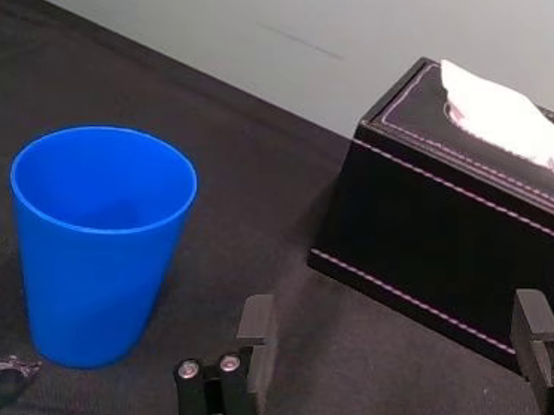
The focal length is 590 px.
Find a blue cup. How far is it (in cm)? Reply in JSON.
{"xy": [102, 243], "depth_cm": 19.0}
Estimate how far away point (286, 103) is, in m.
0.763
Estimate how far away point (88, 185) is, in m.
0.243
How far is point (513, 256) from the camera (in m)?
0.279
